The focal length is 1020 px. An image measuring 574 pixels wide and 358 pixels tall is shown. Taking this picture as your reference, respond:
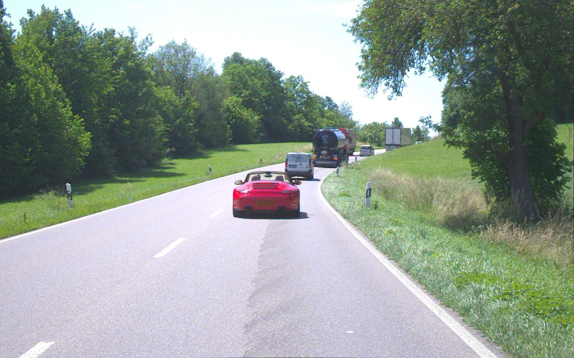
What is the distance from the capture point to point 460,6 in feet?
82.7

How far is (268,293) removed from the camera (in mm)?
11776

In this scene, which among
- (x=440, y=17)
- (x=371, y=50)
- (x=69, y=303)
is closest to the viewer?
(x=69, y=303)

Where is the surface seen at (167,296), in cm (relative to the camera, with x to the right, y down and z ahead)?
(-133, 138, 1165)

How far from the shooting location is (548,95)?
26.7 m

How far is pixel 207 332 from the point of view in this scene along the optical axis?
363 inches

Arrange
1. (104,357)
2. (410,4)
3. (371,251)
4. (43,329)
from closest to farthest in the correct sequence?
(104,357), (43,329), (371,251), (410,4)

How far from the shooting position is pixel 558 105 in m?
26.2

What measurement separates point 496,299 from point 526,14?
15305mm

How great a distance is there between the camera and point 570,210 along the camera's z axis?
29.1m

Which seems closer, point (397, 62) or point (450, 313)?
point (450, 313)

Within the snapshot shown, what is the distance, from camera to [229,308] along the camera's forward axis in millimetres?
10697

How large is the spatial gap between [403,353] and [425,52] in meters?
21.2

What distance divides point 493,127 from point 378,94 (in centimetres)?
400

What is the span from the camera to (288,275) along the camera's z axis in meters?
13.9

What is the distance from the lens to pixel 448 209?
35.2m

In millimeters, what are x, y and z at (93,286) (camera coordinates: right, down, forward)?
(-2352, 1366, 12598)

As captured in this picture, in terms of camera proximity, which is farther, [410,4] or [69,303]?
[410,4]

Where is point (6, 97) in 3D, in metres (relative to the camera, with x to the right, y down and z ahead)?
(-20.36, -5.64, 74.74)

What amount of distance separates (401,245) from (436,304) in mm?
5799

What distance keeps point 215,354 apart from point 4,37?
72.0 metres

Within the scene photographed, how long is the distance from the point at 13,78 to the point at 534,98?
2300 inches

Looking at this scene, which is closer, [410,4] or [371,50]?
[410,4]
